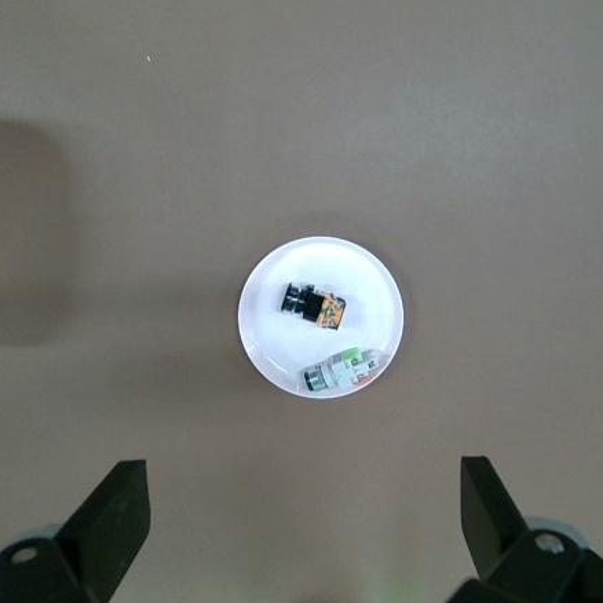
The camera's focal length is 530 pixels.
Wider than 20 inches? I mean the plate.
=> No
